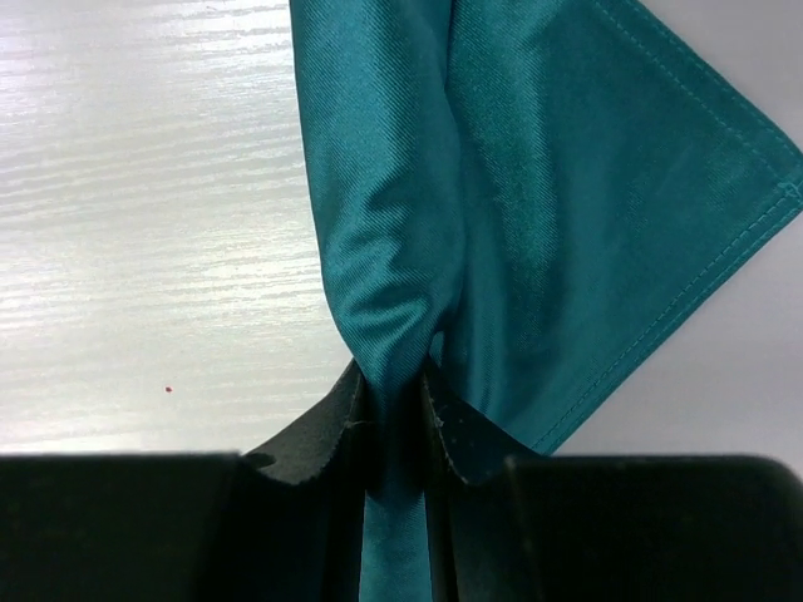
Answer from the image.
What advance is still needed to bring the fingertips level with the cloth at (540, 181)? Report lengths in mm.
32 mm
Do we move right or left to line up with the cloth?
right
